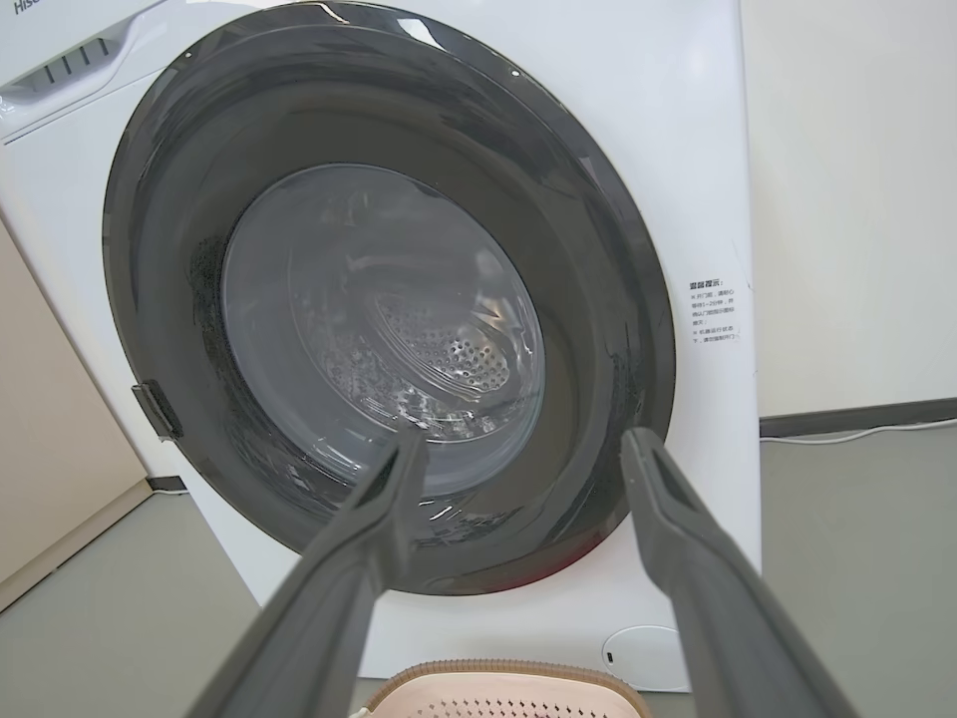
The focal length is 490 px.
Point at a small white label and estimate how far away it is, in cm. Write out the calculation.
Location: (714, 295)
Endpoints: (713, 277), (713, 344)
Apparent span = 344 − 277 = 67 px
Actual span ≈ 4.4 cm
Distance = focal length × actual span / apparent span = 490 × 4.4 / 67 = 32.2 cm
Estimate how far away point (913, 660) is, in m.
0.50
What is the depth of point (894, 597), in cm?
56.4
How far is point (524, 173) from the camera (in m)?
0.28
